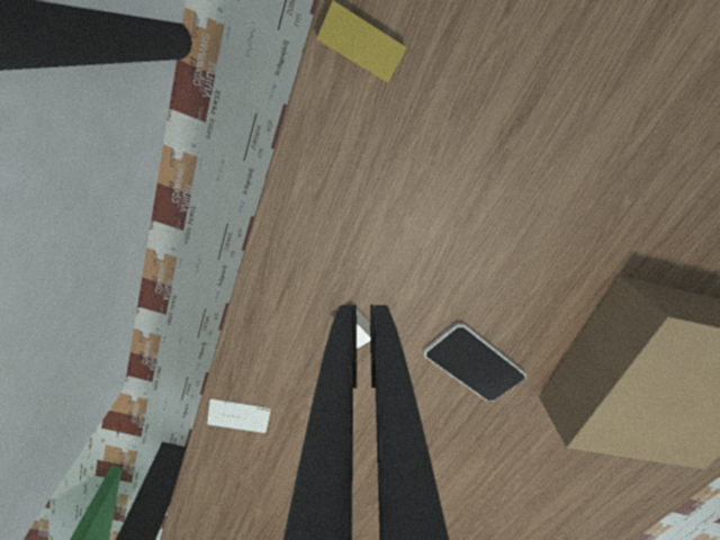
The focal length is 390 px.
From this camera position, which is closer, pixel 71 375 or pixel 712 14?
pixel 712 14

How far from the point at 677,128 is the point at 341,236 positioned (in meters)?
0.357

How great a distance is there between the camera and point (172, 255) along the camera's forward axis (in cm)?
126.5

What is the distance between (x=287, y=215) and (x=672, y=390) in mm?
483

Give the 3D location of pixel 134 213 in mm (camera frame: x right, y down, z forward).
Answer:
(-608, -153, 1060)

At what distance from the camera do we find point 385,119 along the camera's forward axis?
1.251 ft

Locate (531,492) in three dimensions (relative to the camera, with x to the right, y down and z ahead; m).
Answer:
(0.301, 0.390, 0.689)

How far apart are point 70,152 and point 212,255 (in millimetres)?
601

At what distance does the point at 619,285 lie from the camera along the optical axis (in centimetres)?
47.1

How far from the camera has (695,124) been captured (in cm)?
39.1

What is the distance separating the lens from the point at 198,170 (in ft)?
3.718

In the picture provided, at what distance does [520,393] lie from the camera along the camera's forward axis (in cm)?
56.9

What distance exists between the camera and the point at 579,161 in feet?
1.331

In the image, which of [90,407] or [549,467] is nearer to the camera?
[549,467]

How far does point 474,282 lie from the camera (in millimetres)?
475

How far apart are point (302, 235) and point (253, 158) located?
774 mm

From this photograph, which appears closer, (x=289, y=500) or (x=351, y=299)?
(x=351, y=299)

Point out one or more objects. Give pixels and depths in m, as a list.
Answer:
- phone (474, 362): 0.527 m
- block (360, 42): 0.334 m
- box (642, 378): 0.443 m
- card (237, 415): 0.576 m
